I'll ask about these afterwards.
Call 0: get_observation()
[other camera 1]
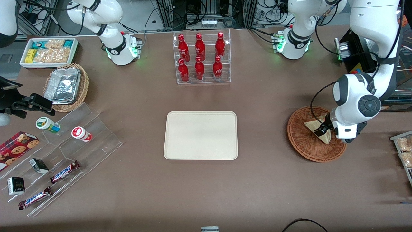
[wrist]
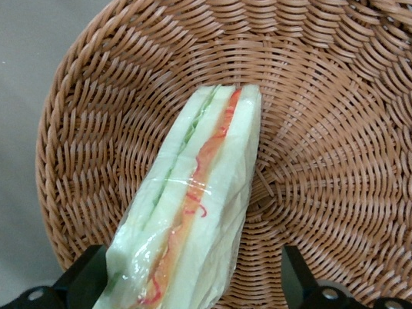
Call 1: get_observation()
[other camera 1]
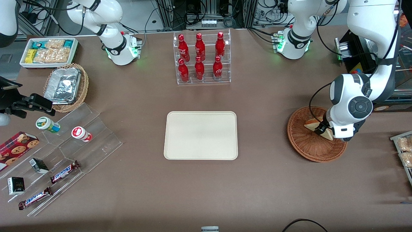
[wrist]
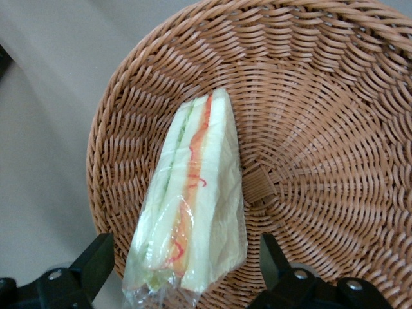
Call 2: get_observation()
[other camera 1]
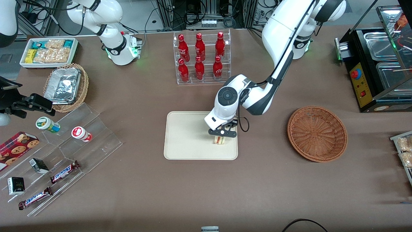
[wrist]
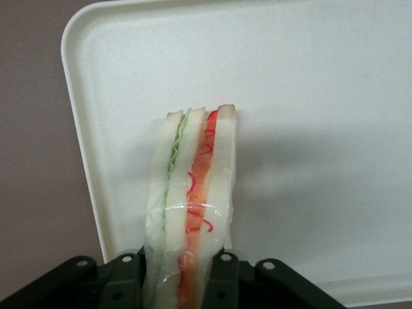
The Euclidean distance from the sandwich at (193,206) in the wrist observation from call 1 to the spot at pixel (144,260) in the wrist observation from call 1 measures 4 cm.
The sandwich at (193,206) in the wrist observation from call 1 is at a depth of 15 cm.
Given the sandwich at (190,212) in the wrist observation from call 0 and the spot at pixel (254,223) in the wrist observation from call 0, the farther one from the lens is the spot at pixel (254,223) in the wrist observation from call 0.
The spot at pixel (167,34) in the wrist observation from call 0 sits 20 cm from the camera.
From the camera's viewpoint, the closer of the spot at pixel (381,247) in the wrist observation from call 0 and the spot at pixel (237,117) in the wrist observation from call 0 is the spot at pixel (237,117) in the wrist observation from call 0.
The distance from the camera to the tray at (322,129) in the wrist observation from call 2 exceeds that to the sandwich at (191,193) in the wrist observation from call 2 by 7 cm.
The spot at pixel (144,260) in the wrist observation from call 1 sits 14 cm from the camera.
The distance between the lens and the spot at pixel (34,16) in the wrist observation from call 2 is 18 cm.
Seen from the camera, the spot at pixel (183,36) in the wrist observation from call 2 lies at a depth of 19 cm.
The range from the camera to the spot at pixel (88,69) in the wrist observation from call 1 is 27 cm.
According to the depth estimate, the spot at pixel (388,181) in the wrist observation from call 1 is 20 cm from the camera.
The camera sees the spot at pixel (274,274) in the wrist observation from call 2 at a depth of 10 cm.
